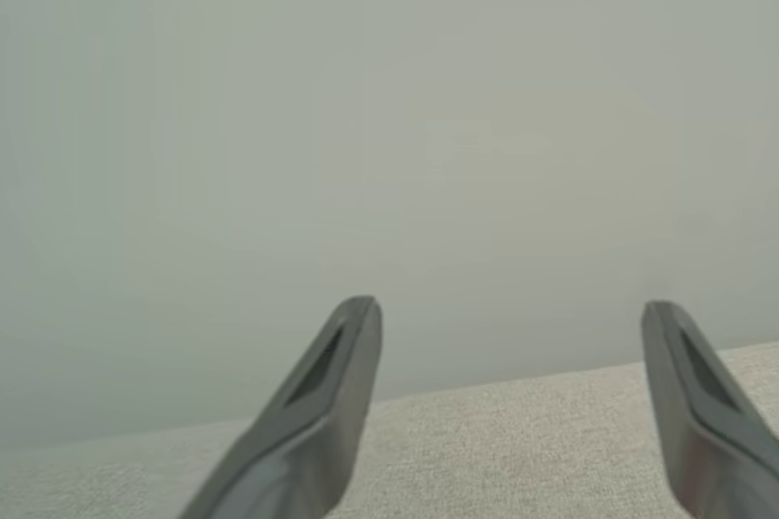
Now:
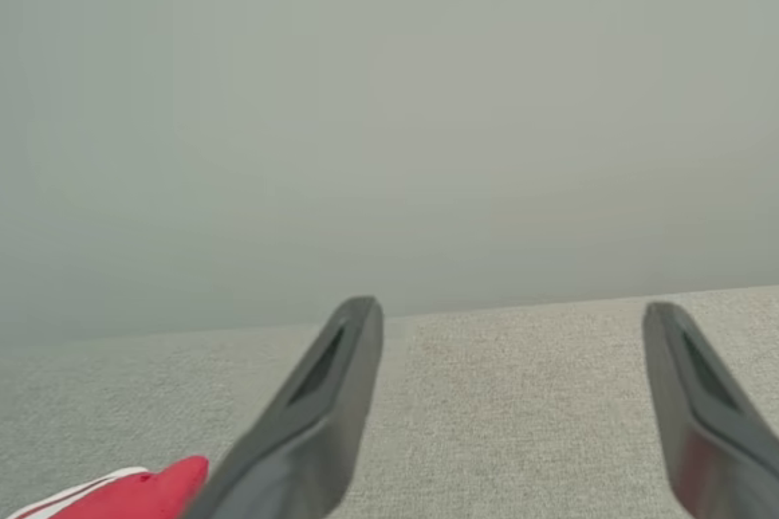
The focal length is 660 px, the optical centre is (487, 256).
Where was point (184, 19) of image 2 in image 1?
[123, 100]
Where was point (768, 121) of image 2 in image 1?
[733, 170]
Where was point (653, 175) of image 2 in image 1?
[620, 231]
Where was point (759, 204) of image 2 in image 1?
[731, 255]
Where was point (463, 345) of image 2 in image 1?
[421, 438]
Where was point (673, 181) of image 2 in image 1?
[641, 237]
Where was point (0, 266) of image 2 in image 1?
out of view
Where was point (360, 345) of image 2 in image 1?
on the gripper
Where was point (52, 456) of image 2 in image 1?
out of view
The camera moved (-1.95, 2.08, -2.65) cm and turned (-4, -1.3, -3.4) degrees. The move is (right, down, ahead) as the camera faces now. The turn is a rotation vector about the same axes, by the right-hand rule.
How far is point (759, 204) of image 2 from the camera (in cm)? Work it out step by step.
In image 1: (731, 255)
Lens distortion: small
With the camera's turn undone = (731, 255) rotated by (4, 1.3, 3.4) degrees = (750, 224)
Parallax in y = 224 - 204 = 20 px
Pixels from centre = 224 - 256 = -32 px
Depth = (focal length * move down - pixels from centre * move ahead) / parallax = (660 * 2.08 - (-32) * (-2.65)) / 20 = (1372.8 - 84.8) / 20 = 1288 / 20 = 64.4 cm
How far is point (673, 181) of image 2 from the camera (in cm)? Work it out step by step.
In image 1: (641, 237)
Lens distortion: small
With the camera's turn undone = (641, 237) rotated by (4, 1.3, 3.4) degrees = (660, 200)
Parallax in y = 200 - 181 = 19 px
Pixels from centre = 200 - 256 = -56 px
Depth = (focal length * move down - pixels from centre * move ahead) / parallax = (660 * 2.08 - (-56) * (-2.65)) / 19 = (1372.8 - 148.4) / 19 = 1224.4 / 19 = 64.4 cm
